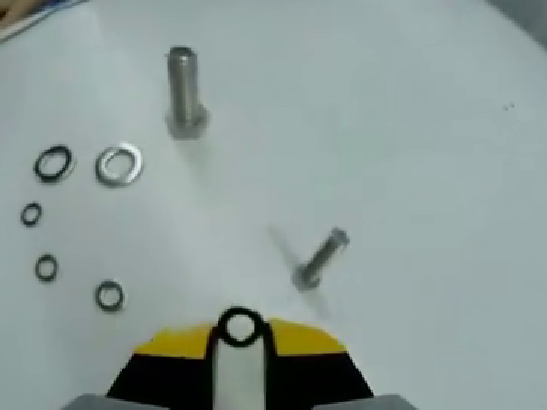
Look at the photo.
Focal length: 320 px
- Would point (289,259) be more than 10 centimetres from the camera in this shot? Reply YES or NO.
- YES
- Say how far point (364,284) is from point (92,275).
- 16.2 centimetres
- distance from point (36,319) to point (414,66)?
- 41.9 centimetres
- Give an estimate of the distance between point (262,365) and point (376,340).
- 6.8 centimetres
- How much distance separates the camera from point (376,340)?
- 16.9 centimetres
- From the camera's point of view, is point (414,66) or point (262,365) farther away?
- Point (414,66)
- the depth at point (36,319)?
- 14.1 centimetres
